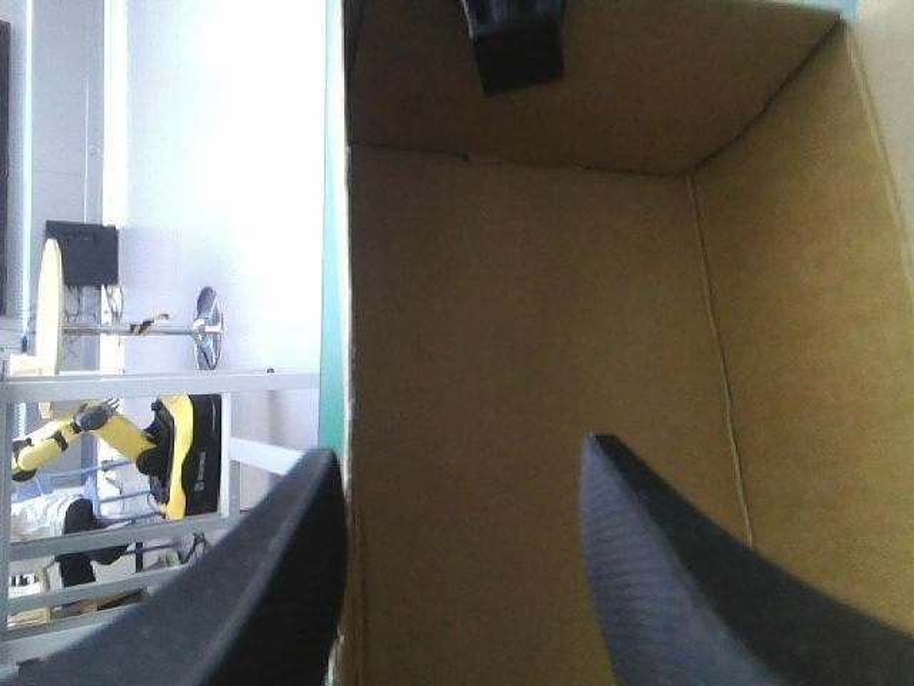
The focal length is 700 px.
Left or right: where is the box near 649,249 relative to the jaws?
Right
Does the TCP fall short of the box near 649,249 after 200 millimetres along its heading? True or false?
False
